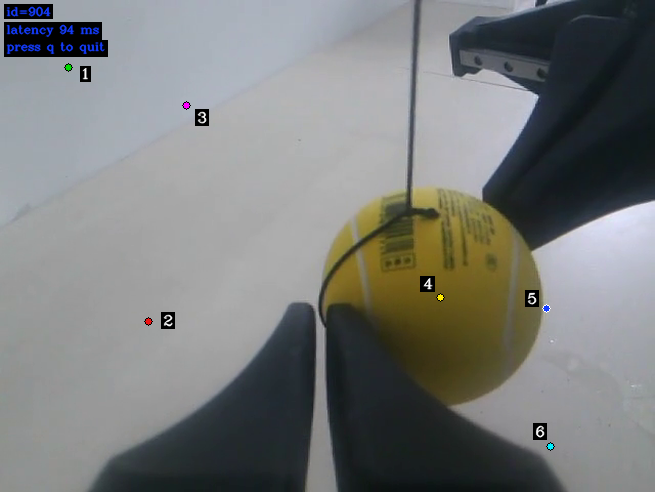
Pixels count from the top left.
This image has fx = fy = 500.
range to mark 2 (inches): 17.3
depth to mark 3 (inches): 28.7
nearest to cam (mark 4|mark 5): mark 4
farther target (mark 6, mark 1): mark 1
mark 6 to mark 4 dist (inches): 10.8
